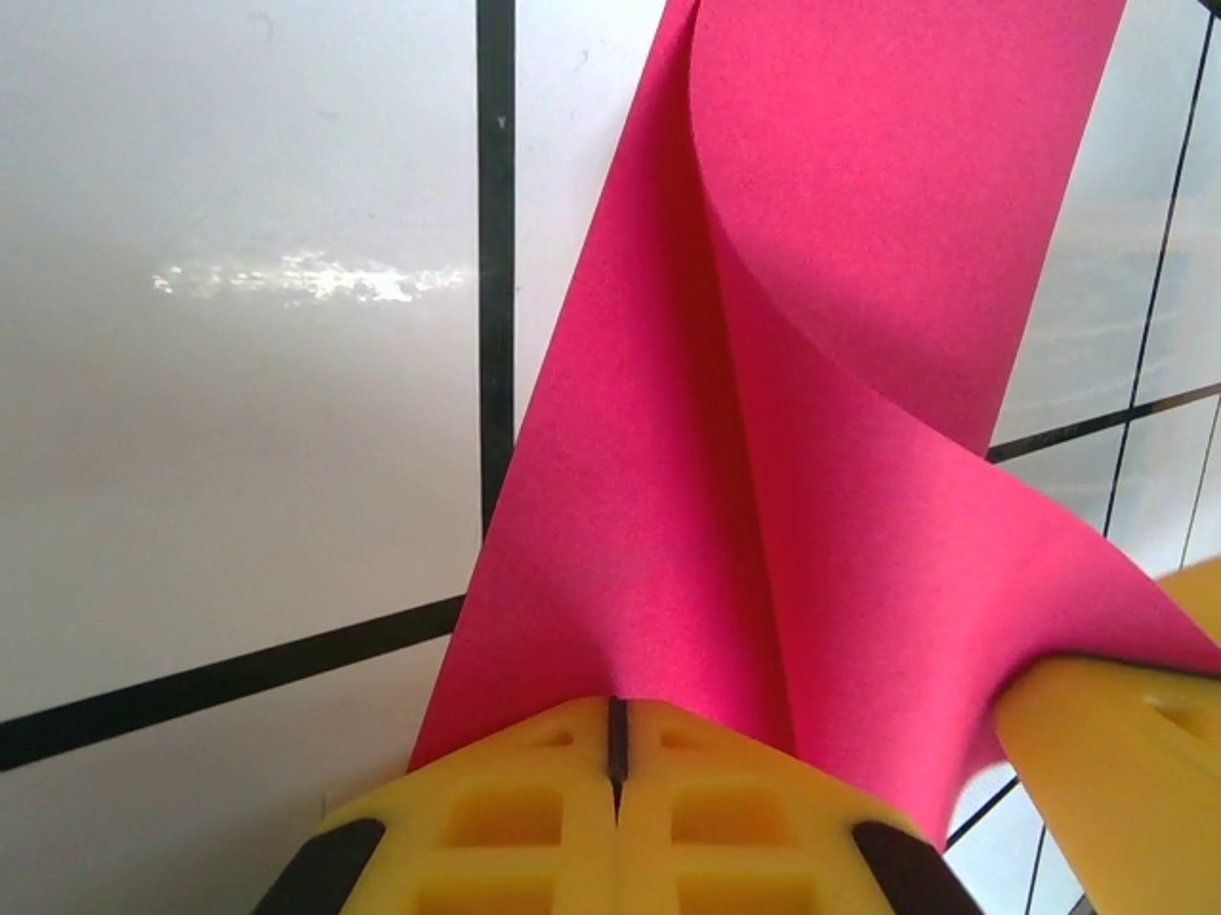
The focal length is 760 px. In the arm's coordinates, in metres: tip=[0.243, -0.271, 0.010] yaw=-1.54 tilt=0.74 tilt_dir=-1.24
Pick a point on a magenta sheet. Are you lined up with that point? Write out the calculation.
Magenta sheet: pixel (756, 528)
Where the gripper would land if it went straight down: (604, 727)
Gap right in the picture ≈ 0.023 m
Gap up in the picture ≈ 0.022 m
Picture right, in the arm's axes = (cos(yaw), sin(yaw)) = (cos(-1.54), sin(-1.54)) = (0.031, -1.000)
Picture up, in the arm's axes = (-sin(yaw), cos(yaw)) = (1.000, 0.031)
Move = gap right × picture right + gap up × picture up = 0.023 × (0.031, -1.000) + 0.022 × (1.000, 0.031) = (0.023, -0.022) m
New position = tip + move = (0.243, -0.271) + (0.023, -0.022) = (0.266, -0.293) m
Length of the move = √(0.023² + (-0.022)²) = 0.032 m
Lined up (within 0.02 m)? 0.032 ≥ 0.02, so no
